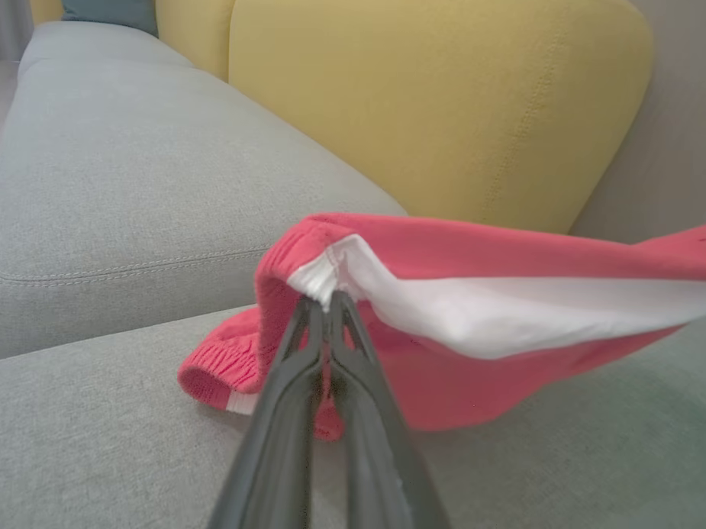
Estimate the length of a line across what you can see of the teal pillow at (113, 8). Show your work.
Actual size ≈ 43.5 cm
Endpoints: (64, 8), (153, 8)
Apparent size = 153 - 64 = 89 px
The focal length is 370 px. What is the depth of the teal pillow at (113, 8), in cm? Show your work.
Depth = focal length × actual size / apparent size = 370 × 43.5 / 89 = 180.8 cm
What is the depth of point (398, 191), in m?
0.651
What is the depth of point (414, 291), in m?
0.117
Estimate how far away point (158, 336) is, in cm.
25.2
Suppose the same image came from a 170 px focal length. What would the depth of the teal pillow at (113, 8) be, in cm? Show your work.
Depth = focal length × actual size / apparent size = 170 × 43.5 / 89 = 83.1 cm
